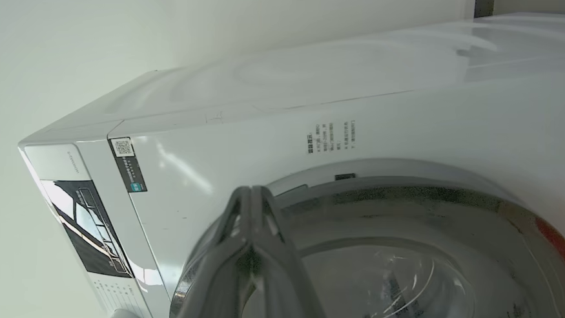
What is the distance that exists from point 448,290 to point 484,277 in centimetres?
10.6

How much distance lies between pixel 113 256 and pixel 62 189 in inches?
4.36

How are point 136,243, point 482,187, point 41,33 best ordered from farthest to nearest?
point 41,33 → point 136,243 → point 482,187

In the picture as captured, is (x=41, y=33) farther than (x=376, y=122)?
Yes

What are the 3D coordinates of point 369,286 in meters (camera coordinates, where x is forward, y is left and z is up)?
(0.498, -0.133, -0.197)

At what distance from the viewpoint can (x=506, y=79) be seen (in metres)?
0.322

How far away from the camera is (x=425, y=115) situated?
329mm

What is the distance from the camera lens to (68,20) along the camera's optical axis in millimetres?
724

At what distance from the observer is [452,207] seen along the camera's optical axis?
1.028 feet

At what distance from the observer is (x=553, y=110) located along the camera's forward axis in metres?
0.337

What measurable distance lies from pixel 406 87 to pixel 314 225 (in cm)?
16.2

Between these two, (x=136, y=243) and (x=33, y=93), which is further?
(x=33, y=93)

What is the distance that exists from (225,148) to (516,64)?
314mm

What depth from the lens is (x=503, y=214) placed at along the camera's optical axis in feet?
1.047

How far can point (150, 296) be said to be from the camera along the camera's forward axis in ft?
1.406

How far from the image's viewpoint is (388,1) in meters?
0.845

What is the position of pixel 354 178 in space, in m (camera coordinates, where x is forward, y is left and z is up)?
(0.306, -0.065, -0.019)

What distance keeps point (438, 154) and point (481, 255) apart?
0.119 m

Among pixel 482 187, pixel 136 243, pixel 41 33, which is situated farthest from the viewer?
pixel 41 33

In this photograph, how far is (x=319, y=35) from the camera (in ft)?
2.862

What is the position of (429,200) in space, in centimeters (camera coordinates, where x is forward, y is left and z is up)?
(30.8, -13.5, -3.9)

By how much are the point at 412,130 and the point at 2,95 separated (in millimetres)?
997

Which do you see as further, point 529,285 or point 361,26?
point 361,26
